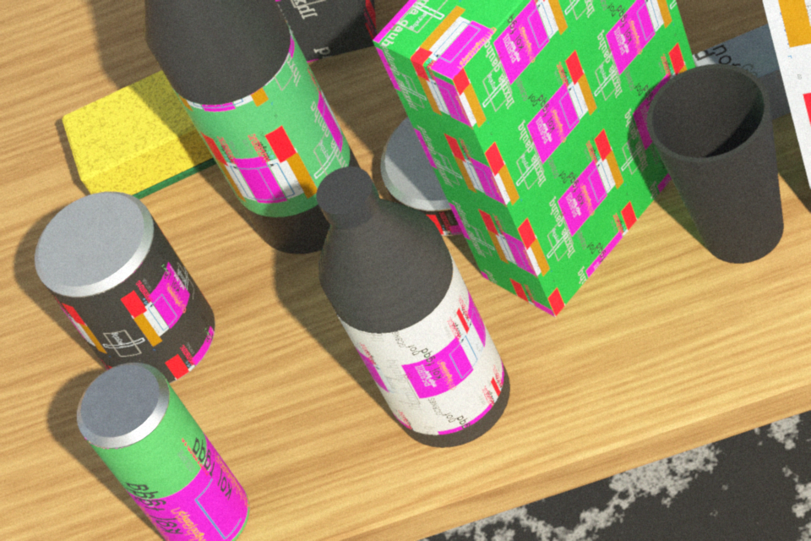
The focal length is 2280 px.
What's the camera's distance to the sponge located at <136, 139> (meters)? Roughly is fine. 1.5 m.
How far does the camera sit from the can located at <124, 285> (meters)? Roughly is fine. 1.3 m.
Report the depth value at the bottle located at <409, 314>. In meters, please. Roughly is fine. 1.2 m.
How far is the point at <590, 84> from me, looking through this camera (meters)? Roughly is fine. 1.3 m.
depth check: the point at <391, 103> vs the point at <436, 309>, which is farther The point at <391, 103>.
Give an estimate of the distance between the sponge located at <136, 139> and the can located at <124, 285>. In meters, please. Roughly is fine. 0.2 m.
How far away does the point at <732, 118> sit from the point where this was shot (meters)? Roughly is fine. 1.3 m.
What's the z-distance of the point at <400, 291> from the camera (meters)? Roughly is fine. 1.2 m.
